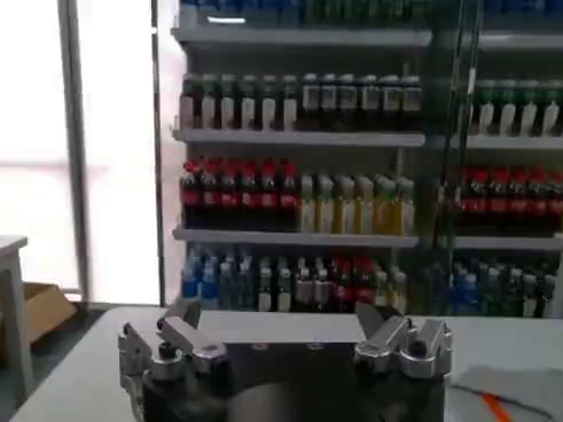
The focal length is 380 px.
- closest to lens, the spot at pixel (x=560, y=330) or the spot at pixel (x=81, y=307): the spot at pixel (x=560, y=330)
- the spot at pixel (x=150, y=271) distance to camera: 2.07m
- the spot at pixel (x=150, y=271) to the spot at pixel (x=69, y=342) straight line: 0.53m
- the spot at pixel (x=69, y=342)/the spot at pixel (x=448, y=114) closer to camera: the spot at pixel (x=448, y=114)
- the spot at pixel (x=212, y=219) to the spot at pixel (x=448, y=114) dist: 0.86m
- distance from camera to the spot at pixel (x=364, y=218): 1.39m
